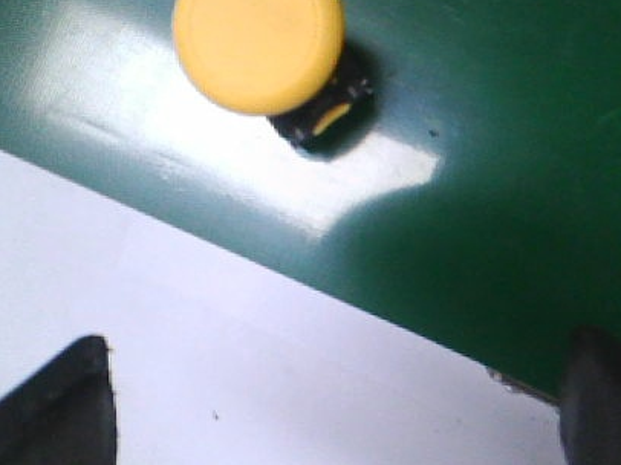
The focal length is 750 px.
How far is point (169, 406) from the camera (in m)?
0.311
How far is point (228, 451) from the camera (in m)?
0.308
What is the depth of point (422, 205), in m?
0.233
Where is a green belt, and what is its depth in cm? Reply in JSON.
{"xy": [586, 110], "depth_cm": 22.9}
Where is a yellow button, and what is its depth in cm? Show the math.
Pixel: (260, 28)
Endpoints: (172, 27), (344, 27)
Size in pixels = 344 - 172 = 172 px
Actual size ≈ 3.8 cm
Depth = focal length × actual size / size in pixels = 750 × 3.8 / 172 = 16.6 cm
